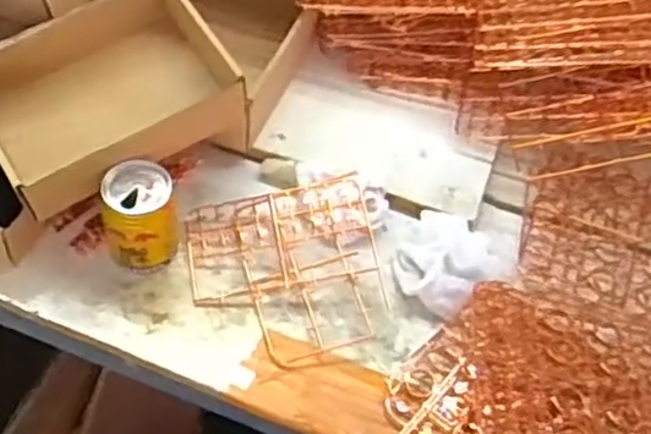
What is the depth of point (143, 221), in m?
0.669
